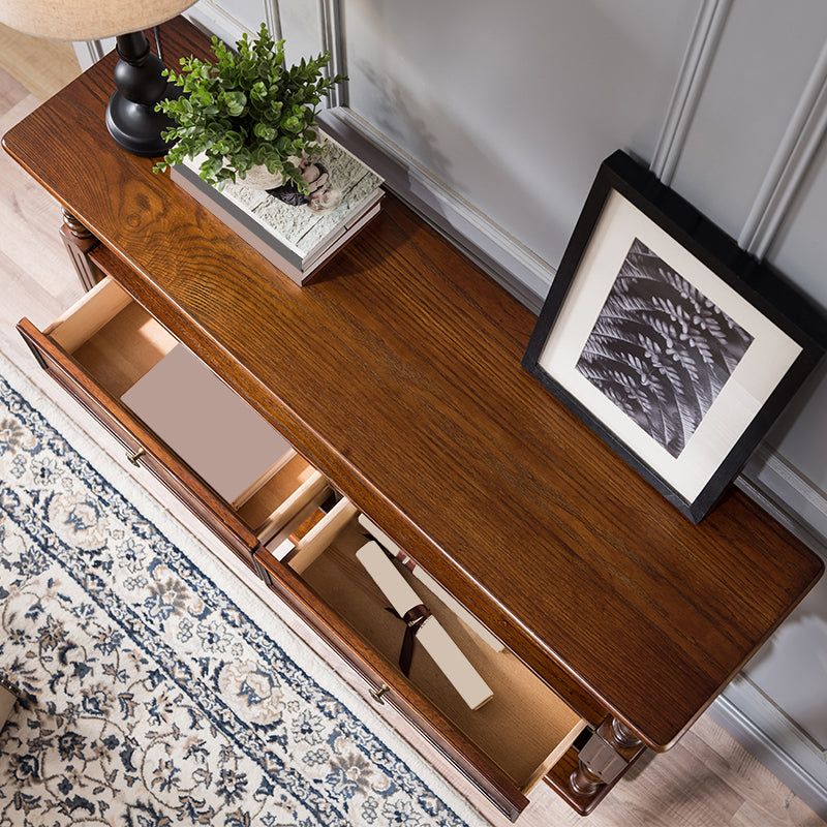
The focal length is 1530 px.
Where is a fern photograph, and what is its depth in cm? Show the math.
Pixel: (662, 349)
Opposite edges: (635, 240), (680, 453)
Size in the image = √((680 − 635)² + (453 − 240)²) = 218 px
True size ≈ 29.7 cm
Depth = focal length × true size ÷ size in the image = 1530 × 29.7 ÷ 218 = 208.4 cm
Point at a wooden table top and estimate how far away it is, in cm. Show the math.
Pixel: (445, 430)
Opposite edges: (41, 108), (736, 666)
Size in the image = √((736 − 41)² + (666 − 108)²) = 891 px
True size ≈ 132.4 cm
Depth = focal length × true size ÷ size in the image = 1530 × 132.4 ÷ 891 = 227.4 cm
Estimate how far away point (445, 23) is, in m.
2.083
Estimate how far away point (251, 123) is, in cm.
219.9
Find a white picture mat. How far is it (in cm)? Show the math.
Pixel: (711, 286)
Opposite edges: (590, 240), (730, 448)
Size in the image = √((730 − 590)² + (448 − 240)²) = 251 px
True size ≈ 34.0 cm
Depth = focal length × true size ÷ size in the image = 1530 × 34.0 ÷ 251 = 207.3 cm
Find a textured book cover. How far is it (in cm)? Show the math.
Pixel: (293, 208)
Opposite edges: (181, 187), (379, 202)
Size in the image = √((379 − 181)² + (202 − 187)²) = 199 px
True size ≈ 30.3 cm
Depth = focal length × true size ÷ size in the image = 1530 × 30.3 ÷ 199 = 233.0 cm
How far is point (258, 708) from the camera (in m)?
2.902
